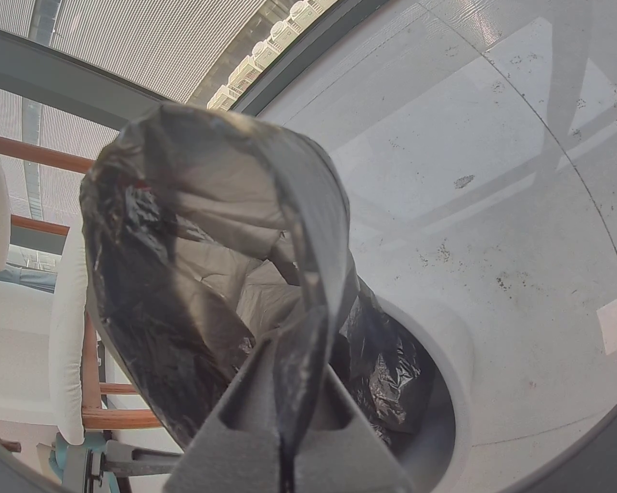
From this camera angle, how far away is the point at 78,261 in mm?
250

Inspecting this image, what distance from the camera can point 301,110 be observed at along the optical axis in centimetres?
64.0

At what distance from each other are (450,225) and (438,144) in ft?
0.487

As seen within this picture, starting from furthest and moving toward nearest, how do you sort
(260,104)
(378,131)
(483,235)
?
1. (260,104)
2. (378,131)
3. (483,235)

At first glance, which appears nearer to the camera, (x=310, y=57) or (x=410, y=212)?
(x=410, y=212)

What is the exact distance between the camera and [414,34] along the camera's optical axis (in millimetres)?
415

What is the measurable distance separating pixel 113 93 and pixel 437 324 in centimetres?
95.5

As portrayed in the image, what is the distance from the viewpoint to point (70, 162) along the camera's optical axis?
9.86 inches

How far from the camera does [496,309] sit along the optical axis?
311 mm

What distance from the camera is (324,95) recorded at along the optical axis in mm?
585

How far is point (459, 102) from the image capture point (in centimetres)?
37.1

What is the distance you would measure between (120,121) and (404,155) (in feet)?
2.609

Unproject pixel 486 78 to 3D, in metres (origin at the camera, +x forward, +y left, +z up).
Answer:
(0.336, -0.333, 0.288)

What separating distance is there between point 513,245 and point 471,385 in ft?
0.682

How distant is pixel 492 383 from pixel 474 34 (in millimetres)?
605

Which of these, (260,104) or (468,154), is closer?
(468,154)

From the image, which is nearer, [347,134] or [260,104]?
[347,134]

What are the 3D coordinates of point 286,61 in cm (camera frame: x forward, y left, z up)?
(62.0, 5.9, 55.1)

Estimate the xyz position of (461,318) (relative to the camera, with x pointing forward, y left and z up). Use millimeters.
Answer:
(342, -227, -112)

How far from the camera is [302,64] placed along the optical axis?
615 mm

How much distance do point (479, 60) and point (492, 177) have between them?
0.240 m

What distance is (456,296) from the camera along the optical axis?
0.353 metres

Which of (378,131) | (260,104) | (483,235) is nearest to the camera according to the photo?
(483,235)
